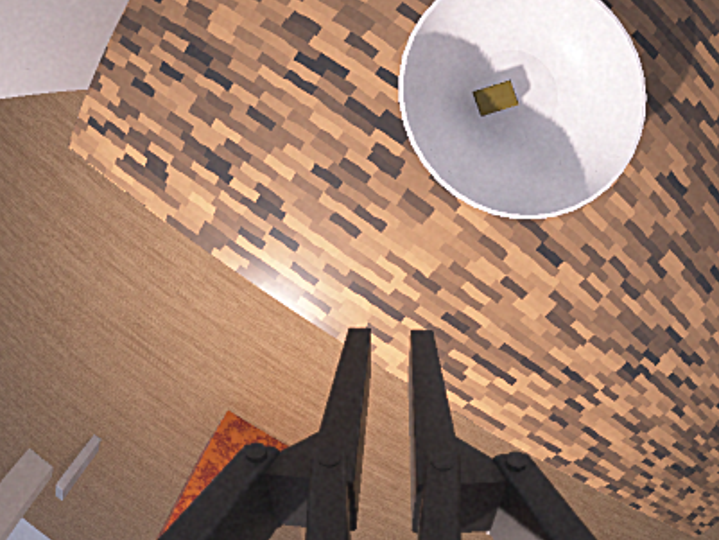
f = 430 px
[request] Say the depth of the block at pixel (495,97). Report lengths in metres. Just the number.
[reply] 0.308
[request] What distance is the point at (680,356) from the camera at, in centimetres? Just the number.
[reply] 38.6
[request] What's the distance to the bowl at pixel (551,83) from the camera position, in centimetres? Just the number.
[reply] 30.6
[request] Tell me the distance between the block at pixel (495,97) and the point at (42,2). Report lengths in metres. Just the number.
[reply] 0.523
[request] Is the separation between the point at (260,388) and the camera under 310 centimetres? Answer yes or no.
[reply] Yes
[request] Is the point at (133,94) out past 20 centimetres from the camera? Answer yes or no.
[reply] Yes
